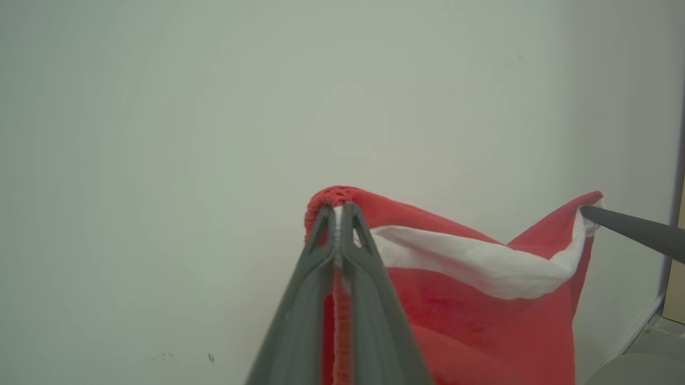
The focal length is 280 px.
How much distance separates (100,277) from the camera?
0.198 meters

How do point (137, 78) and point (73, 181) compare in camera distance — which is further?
point (137, 78)

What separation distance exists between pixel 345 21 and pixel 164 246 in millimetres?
327

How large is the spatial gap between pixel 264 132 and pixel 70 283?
20.8 cm

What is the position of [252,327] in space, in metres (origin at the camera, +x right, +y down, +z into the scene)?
(-0.086, 0.131, 0.257)

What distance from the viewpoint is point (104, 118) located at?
244mm

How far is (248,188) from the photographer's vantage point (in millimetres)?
260

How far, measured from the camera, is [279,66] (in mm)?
317

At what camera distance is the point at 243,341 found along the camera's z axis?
0.252 m

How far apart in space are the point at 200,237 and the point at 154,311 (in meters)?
0.070

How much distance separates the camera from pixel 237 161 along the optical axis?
0.270 m

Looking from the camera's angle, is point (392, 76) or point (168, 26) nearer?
point (168, 26)

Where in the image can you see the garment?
[470,307]

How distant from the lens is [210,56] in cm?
28.5

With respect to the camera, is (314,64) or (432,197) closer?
(314,64)

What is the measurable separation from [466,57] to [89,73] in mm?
482

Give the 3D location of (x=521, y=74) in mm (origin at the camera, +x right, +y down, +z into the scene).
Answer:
(313, -206, 489)

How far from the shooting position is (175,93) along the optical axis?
0.268 m

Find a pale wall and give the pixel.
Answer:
[197, 131]
